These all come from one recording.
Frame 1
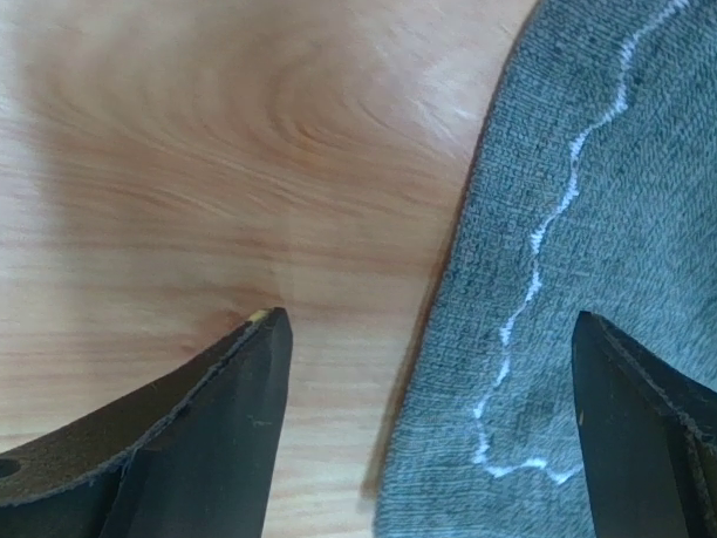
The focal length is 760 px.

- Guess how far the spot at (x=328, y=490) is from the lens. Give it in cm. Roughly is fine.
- That's 18 cm.
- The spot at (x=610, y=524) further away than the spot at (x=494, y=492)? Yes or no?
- No
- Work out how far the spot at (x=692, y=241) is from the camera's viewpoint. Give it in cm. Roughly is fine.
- Approximately 16 cm.
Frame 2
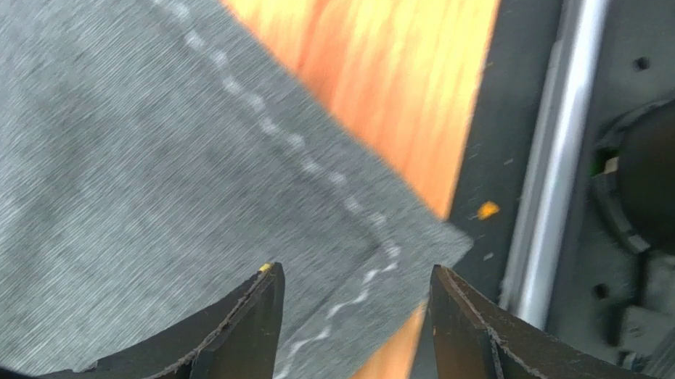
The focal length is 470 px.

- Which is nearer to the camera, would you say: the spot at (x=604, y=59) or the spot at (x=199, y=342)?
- The spot at (x=199, y=342) is in front.
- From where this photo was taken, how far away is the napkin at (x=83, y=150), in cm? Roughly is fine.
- Its depth is about 18 cm.
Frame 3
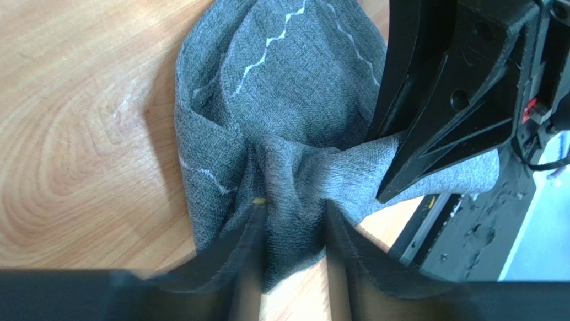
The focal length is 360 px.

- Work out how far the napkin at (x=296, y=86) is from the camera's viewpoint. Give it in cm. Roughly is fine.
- Close to 19 cm.
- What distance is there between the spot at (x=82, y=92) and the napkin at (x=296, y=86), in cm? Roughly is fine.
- 10 cm
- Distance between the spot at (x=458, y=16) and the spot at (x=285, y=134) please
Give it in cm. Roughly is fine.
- My estimate is 9 cm.
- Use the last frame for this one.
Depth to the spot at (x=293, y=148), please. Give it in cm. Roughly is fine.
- The depth is 17 cm.
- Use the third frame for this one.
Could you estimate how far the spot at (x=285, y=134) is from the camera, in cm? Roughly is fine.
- Roughly 19 cm.
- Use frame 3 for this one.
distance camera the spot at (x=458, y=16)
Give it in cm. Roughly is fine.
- It's roughly 13 cm from the lens.
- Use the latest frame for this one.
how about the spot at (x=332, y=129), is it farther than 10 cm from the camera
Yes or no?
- Yes
